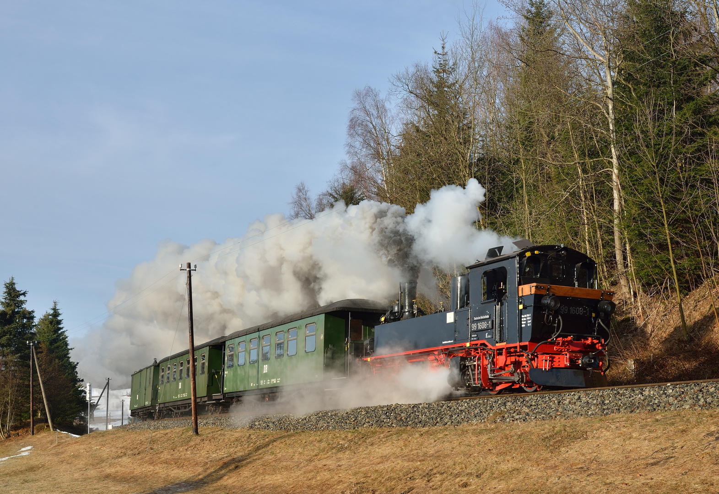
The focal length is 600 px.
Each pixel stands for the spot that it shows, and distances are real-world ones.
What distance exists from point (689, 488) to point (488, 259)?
7.44 metres

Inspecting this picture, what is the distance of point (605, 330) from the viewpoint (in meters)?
13.3

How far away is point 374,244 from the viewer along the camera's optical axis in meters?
22.4

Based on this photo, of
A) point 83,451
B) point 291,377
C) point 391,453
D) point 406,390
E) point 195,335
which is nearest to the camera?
point 391,453

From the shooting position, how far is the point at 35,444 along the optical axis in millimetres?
36875

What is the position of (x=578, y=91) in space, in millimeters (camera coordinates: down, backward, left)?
(-6350, -24531, -8940)

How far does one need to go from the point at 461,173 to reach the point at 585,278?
1613 centimetres

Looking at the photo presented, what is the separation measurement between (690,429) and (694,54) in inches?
630

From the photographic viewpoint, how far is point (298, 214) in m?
55.3

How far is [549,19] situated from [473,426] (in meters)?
22.2

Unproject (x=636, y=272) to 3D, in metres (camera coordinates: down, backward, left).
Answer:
(0.83, -19.70, -9.10)

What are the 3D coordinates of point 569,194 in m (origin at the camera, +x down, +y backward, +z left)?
(-2.07, -23.47, -8.20)

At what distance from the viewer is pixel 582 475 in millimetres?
7875

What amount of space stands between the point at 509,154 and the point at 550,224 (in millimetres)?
6036

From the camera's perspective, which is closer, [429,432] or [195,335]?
[429,432]

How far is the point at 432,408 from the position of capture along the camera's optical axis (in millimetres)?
12773

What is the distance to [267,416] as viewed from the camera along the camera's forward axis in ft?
61.0

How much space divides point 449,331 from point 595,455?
636cm

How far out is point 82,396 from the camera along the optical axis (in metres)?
62.2

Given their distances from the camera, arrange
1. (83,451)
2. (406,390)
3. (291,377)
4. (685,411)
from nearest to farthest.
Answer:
(685,411), (406,390), (291,377), (83,451)

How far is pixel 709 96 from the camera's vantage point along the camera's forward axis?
63.1 feet

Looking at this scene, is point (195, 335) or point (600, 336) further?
point (195, 335)
